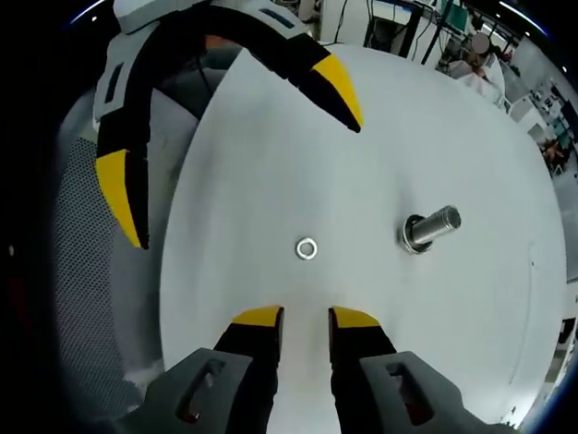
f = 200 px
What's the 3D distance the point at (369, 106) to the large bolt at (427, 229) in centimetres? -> About 18.6 centimeters
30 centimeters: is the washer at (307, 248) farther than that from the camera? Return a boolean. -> False
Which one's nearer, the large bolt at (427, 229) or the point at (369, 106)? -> The large bolt at (427, 229)
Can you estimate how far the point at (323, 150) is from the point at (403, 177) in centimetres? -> About 9.3 centimeters
